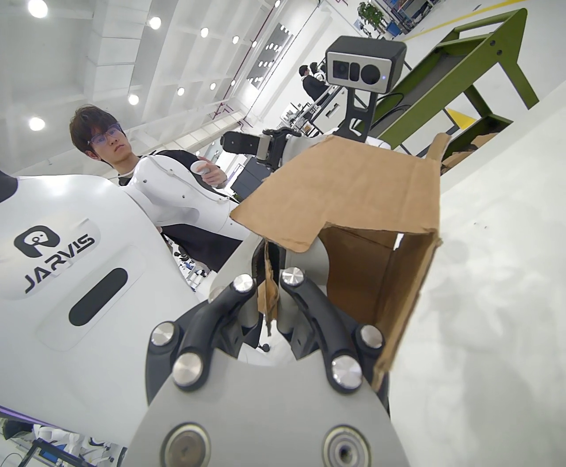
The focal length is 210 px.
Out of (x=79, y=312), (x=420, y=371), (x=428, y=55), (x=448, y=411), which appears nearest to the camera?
(x=79, y=312)

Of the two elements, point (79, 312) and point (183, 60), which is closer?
point (79, 312)

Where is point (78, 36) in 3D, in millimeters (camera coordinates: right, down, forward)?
(-2345, -2323, 2353)

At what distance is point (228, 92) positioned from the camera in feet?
18.647

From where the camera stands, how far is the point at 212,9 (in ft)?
12.172

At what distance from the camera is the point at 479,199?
40.1 cm

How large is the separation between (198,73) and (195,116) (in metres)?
0.952

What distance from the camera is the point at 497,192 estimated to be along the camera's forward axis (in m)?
0.376

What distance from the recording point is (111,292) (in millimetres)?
233

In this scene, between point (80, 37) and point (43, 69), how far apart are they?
59.5 centimetres

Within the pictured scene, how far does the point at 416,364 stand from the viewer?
12.96 inches

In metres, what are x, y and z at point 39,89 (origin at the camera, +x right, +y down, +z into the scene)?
(-2.806, -1.669, 2.360)

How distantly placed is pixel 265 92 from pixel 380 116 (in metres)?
5.825

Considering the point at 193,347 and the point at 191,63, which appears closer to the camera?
the point at 193,347

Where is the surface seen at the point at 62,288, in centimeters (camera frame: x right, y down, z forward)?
(-19.5, 5.9, 19.1)

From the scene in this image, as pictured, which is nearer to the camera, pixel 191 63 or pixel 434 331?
pixel 434 331

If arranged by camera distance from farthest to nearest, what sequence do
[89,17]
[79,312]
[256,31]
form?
[256,31], [89,17], [79,312]

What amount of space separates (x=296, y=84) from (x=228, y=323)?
21.669 feet

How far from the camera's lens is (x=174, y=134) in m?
5.146

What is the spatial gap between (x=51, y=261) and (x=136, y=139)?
4813 mm

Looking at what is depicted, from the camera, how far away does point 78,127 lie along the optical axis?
72.2 cm

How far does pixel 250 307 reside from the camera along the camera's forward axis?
0.264 ft

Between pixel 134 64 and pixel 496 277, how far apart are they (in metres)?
4.612
